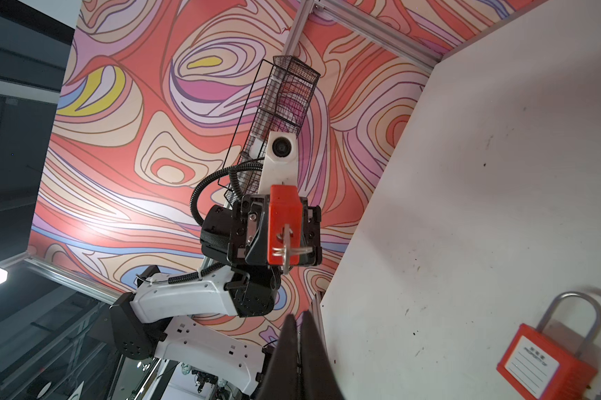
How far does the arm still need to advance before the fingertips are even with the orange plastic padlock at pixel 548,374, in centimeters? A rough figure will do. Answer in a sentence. The fingertips would draw level with the orange plastic padlock at pixel 548,374 after a forward move of 3 cm.
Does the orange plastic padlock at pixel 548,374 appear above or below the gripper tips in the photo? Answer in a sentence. In the photo, the orange plastic padlock at pixel 548,374 is below the gripper tips.
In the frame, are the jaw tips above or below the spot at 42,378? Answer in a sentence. In the frame, the jaw tips are above the spot at 42,378.
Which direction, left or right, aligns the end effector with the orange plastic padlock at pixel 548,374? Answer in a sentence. With the gripper as reference, the orange plastic padlock at pixel 548,374 sits to the right.
